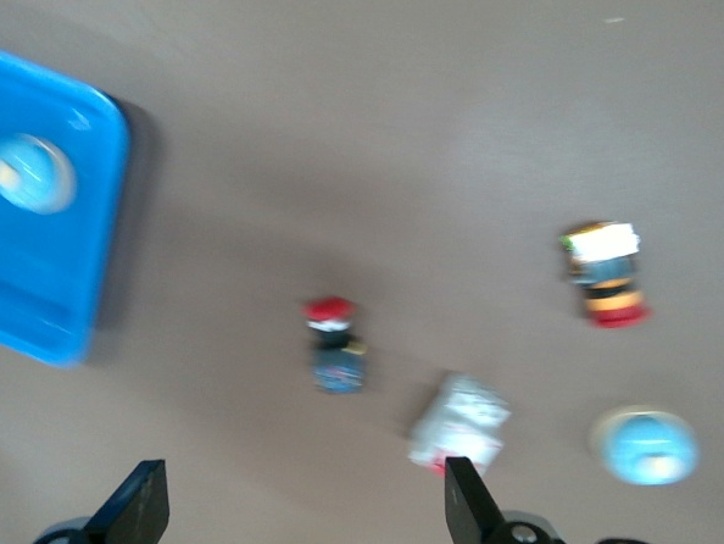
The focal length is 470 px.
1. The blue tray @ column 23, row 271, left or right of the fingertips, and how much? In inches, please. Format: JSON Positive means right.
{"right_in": -11.9}
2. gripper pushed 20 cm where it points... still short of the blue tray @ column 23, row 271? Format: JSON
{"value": true}
